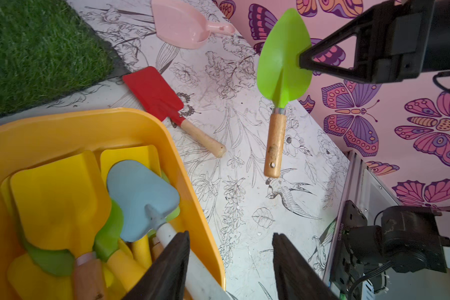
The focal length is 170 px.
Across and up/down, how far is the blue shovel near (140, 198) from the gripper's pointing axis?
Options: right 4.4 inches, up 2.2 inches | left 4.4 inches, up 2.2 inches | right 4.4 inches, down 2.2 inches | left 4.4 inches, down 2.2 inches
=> left 4.4 inches, down 2.2 inches
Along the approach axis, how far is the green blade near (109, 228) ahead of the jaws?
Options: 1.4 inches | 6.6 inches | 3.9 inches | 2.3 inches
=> 2.3 inches
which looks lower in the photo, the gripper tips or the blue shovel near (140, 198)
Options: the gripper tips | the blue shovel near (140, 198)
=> the gripper tips
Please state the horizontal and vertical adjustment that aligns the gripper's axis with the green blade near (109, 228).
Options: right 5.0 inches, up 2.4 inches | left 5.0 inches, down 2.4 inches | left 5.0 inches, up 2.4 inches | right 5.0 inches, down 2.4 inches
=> left 5.0 inches, down 2.4 inches
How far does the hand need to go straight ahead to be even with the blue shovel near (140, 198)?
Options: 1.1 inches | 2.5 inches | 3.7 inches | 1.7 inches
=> 3.7 inches
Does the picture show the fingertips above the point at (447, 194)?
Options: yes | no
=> no
